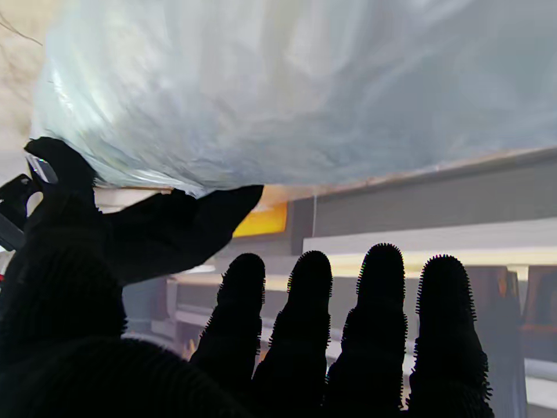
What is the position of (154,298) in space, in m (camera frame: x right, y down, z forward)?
(-0.396, 0.285, 1.010)

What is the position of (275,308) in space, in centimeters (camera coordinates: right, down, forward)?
(-0.5, 19.7, 62.2)

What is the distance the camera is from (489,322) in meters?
0.37

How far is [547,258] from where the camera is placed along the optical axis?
34.4cm

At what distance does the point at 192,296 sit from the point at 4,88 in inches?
28.36

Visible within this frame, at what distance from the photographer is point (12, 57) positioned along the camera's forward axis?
0.598 feet

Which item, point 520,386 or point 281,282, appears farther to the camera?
point 281,282

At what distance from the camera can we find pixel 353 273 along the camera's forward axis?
517 millimetres

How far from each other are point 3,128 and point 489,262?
1.711ft

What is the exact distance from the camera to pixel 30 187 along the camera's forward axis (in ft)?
0.71

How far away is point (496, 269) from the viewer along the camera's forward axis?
0.38 meters

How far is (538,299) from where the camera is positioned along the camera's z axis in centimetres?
34.1

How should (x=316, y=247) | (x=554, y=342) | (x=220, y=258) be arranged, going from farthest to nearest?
(x=220, y=258) > (x=316, y=247) > (x=554, y=342)

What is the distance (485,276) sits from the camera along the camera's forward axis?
0.38m

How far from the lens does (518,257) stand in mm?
363

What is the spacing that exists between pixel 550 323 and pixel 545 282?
44 millimetres

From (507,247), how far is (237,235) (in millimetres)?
533

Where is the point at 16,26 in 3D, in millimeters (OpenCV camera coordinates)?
(-130, -90, 160)

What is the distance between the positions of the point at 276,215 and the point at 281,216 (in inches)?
0.60

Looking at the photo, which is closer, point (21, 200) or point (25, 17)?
point (25, 17)

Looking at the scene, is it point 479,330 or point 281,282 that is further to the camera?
point 281,282

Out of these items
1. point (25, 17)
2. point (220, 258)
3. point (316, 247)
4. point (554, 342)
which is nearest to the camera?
point (25, 17)

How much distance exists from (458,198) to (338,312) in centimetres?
25.3
